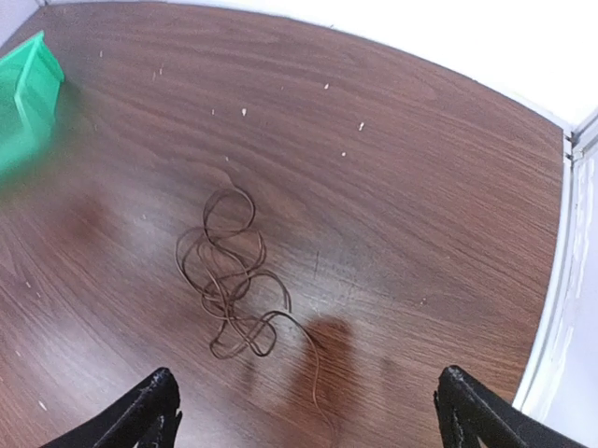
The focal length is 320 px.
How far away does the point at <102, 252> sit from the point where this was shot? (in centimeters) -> 24.8 centimeters.
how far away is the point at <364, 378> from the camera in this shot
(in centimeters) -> 20.8 centimeters.
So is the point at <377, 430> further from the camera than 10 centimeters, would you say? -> Yes.
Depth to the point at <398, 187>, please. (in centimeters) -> 25.8 centimeters.
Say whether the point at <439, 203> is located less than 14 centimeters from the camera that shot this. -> No.
